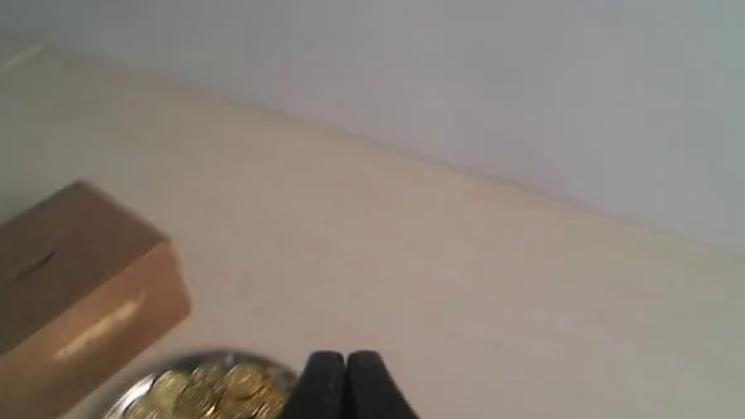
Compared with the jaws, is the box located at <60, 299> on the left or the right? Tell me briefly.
I'd say left.
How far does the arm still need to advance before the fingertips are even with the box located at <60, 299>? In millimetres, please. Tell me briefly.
Roughly 352 mm ahead of the tips.
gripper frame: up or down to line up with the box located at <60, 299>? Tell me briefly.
Move down.
